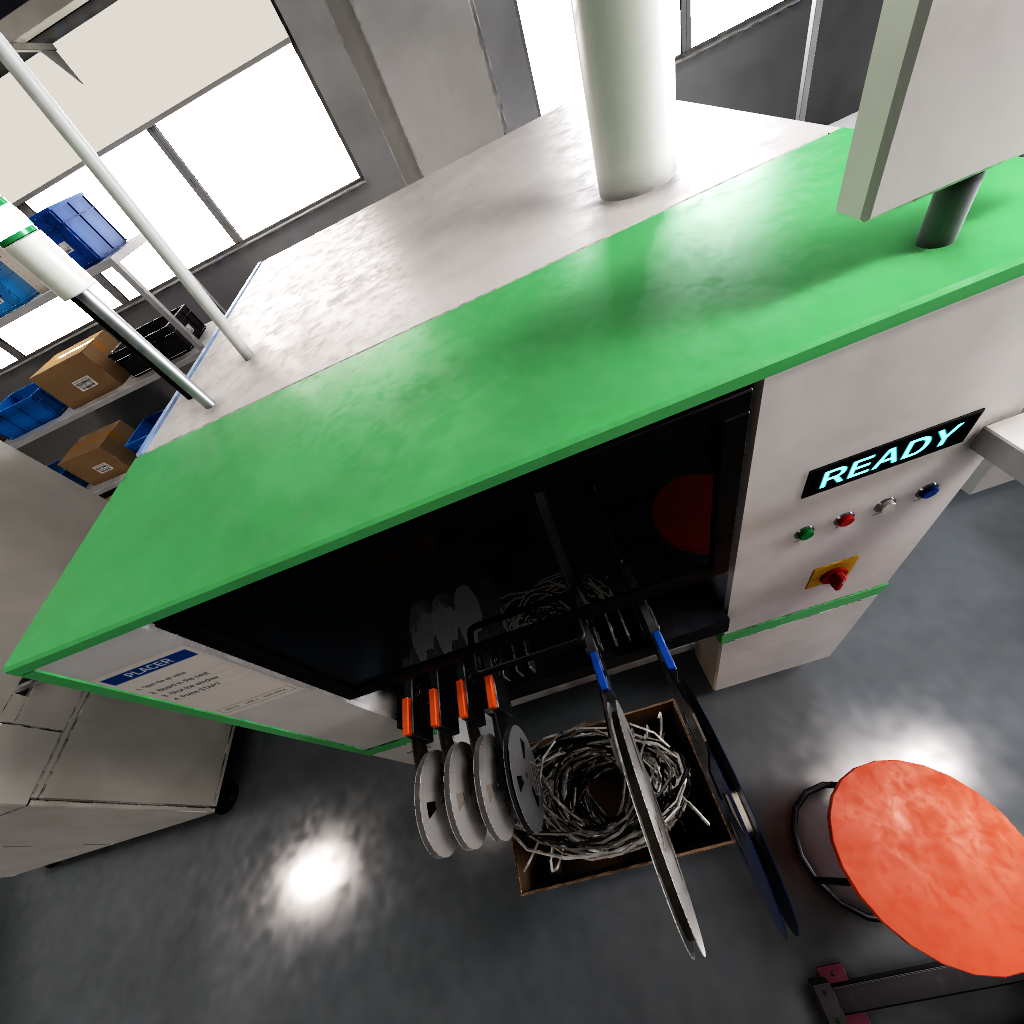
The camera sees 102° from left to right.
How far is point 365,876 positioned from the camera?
1.44m

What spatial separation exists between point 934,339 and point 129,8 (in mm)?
3749

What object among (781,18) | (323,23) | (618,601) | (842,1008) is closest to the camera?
(618,601)

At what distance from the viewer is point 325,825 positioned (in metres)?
1.58

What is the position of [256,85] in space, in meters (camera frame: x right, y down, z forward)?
(-1.483, -2.476, 2.377)

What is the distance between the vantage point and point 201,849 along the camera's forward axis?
169.4 centimetres

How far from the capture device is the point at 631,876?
3.975 ft

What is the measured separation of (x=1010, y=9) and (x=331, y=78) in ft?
10.90

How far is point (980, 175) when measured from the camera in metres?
0.35

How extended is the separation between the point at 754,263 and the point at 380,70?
6.365 ft

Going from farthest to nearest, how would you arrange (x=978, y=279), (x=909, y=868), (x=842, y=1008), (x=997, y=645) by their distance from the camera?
(x=997, y=645) > (x=842, y=1008) > (x=909, y=868) > (x=978, y=279)

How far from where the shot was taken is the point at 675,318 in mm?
466

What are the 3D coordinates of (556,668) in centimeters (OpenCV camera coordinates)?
(9.4, 32.9, 86.2)

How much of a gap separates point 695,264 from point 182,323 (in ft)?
9.36

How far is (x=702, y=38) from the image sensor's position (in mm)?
2583

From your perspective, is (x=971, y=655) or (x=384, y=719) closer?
(x=384, y=719)

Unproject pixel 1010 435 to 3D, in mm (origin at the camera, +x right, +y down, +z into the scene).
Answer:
(613, -94, 503)

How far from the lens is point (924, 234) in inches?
15.48

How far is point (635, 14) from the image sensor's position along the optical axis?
0.55 metres

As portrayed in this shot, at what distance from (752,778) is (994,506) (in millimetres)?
1305

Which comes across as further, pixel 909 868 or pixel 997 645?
pixel 997 645

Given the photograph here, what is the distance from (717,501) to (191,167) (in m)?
3.74

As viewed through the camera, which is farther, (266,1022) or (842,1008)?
(266,1022)
